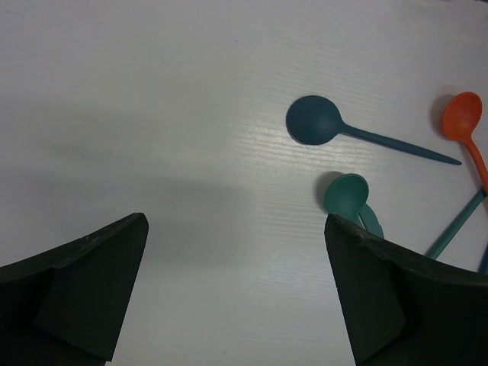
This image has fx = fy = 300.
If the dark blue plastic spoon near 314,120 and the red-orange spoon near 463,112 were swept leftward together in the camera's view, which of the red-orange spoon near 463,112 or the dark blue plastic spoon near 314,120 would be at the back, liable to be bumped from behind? the red-orange spoon
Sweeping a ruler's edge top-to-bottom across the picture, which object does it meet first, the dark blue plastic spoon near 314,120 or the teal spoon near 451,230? the dark blue plastic spoon
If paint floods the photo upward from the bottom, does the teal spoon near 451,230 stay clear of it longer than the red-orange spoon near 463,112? no
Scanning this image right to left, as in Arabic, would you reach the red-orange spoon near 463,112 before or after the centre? before
